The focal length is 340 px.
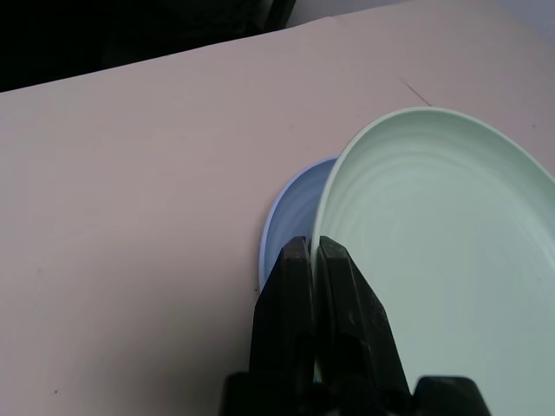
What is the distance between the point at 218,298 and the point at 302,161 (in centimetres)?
12.0

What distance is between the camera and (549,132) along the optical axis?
17.51 inches

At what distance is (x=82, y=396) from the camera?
134 millimetres

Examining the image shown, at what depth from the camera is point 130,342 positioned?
150mm

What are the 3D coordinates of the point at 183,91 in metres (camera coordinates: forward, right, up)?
(0.249, -0.070, 0.089)

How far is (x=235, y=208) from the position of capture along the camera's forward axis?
0.207 metres

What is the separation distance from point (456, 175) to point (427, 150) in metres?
0.021

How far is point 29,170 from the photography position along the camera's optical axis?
17.6 centimetres

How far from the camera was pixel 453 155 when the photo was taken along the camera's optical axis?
173 mm

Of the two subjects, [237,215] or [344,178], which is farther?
[237,215]

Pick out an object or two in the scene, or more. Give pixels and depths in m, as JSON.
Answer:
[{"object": "blue plate", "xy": [291, 204], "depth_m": 0.206}]

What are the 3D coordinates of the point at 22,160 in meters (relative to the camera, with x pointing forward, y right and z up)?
(0.178, -0.135, 0.027)

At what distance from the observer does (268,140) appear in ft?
0.819

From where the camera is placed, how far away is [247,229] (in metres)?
0.202

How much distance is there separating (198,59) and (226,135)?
86 millimetres

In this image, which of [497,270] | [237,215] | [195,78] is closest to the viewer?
[497,270]

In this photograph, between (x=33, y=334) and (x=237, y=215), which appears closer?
(x=33, y=334)

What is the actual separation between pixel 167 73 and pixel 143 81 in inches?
0.86
